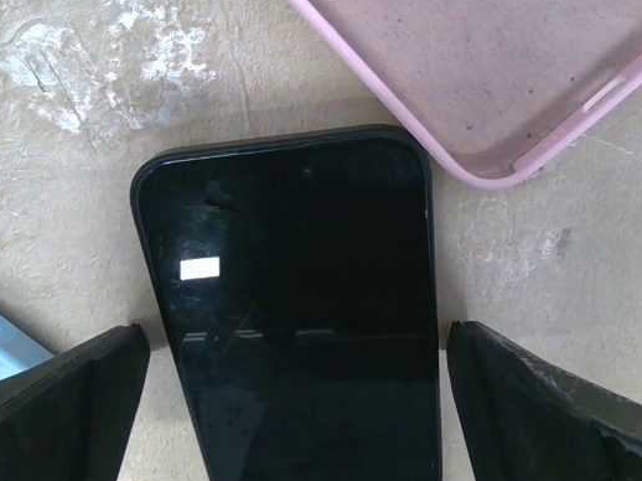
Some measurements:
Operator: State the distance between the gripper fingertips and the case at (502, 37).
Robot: The gap is 9.0 cm.
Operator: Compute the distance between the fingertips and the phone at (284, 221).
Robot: I'd put it at 3.7 cm.
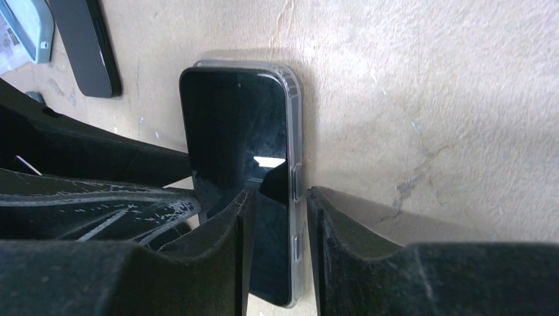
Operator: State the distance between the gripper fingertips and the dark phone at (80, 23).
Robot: The gap is 21.4 cm.
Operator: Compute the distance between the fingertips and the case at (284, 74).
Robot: I'd put it at 5.9 cm.
